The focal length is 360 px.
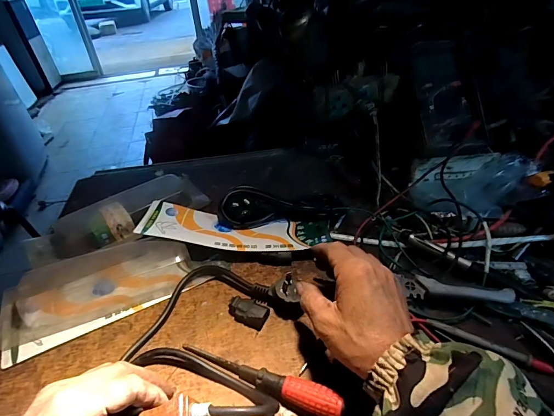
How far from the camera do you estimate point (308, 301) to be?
1.072ft

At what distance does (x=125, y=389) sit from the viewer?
0.860 ft

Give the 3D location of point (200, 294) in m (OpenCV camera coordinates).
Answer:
(-0.090, 0.102, 0.422)

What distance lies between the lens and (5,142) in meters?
2.031

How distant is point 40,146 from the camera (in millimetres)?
2438

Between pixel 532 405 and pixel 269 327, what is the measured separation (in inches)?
9.09

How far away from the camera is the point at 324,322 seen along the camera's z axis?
300 millimetres

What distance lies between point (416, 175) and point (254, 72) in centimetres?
135.8

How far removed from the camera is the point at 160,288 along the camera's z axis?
42.7 cm

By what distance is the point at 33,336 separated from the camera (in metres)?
0.382

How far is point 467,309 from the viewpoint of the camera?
0.385 metres

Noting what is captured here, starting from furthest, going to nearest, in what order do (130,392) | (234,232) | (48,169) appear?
(48,169)
(234,232)
(130,392)

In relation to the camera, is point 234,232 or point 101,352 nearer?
point 101,352

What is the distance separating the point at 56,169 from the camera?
92.28 inches

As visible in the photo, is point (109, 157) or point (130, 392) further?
point (109, 157)

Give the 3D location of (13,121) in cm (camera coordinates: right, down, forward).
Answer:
(-159.9, -52.5, 217.7)

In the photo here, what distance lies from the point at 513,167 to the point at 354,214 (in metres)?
0.247

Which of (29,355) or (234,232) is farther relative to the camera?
(234,232)

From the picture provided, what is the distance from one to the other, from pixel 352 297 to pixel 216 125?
1729 mm

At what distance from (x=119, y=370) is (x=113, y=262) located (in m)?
0.164

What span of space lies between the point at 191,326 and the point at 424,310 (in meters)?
0.255

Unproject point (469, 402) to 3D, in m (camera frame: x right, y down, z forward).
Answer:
(0.126, 0.127, 0.235)

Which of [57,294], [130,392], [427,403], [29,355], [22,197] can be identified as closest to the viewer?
[427,403]
